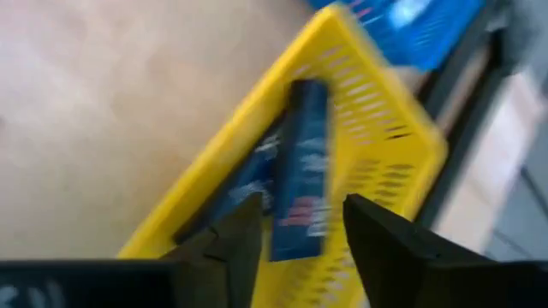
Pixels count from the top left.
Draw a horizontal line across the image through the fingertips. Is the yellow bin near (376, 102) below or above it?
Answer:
Above
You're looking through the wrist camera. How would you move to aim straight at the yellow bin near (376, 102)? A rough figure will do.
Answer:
Right by 5 cm and up by 3 cm
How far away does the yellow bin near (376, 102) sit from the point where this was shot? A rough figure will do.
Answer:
17 cm
